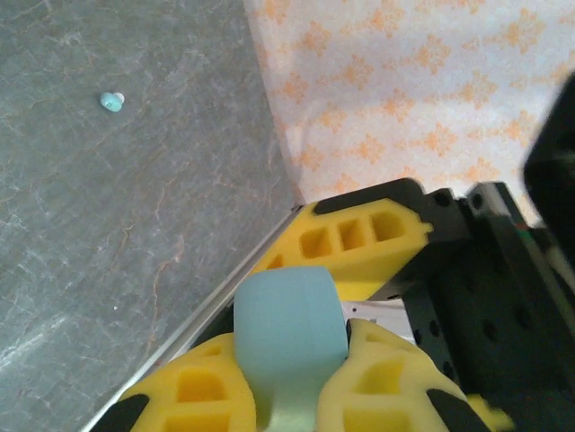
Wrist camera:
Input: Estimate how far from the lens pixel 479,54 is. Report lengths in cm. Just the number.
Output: 54.2
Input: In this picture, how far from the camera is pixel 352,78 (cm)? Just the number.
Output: 63.3
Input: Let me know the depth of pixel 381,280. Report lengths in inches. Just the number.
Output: 5.3
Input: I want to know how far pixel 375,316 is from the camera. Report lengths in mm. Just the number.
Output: 437
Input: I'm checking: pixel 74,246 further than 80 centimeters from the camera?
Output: No.
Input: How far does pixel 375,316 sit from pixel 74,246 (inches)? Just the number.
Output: 13.5
